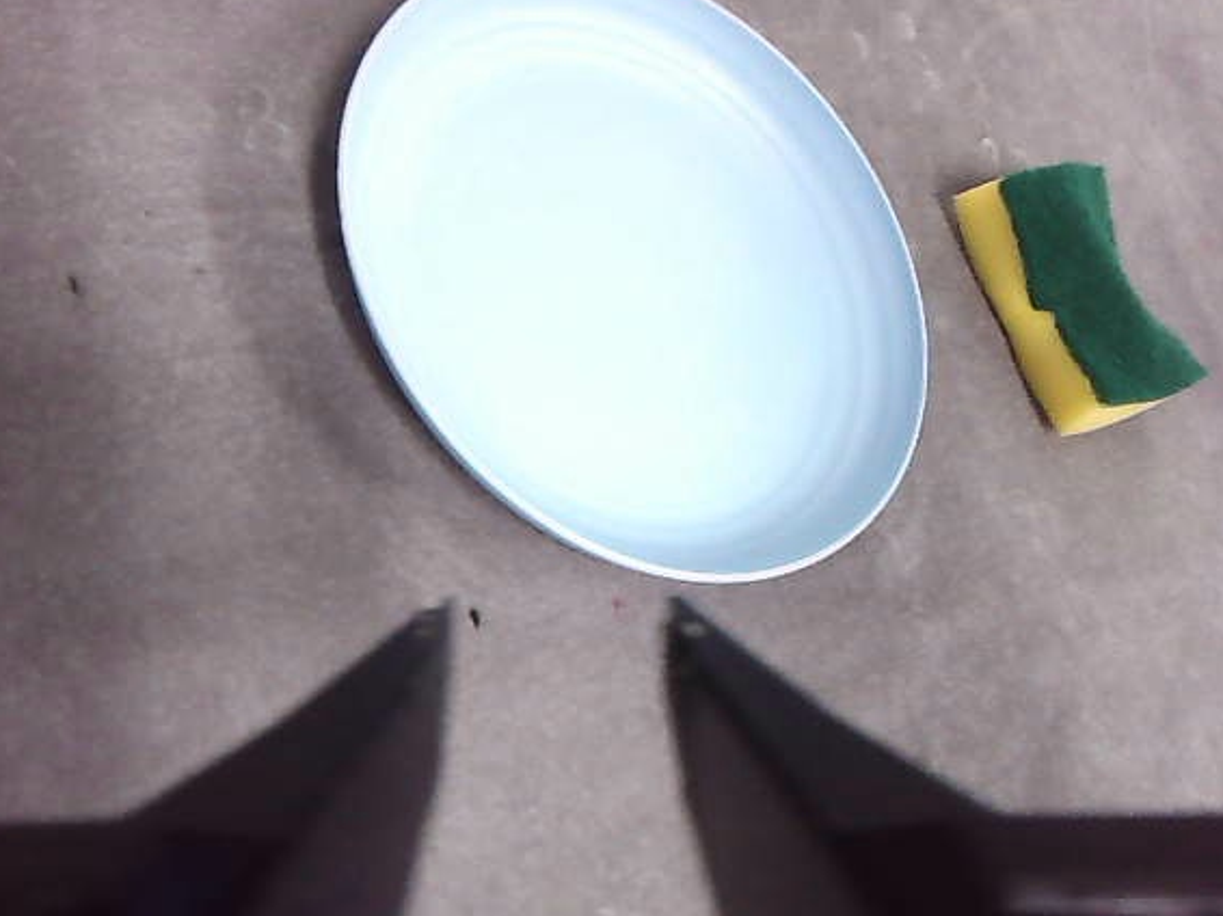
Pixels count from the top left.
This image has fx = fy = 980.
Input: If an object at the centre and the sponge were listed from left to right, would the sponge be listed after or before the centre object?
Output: After.
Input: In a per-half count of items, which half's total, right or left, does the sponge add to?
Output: Right.
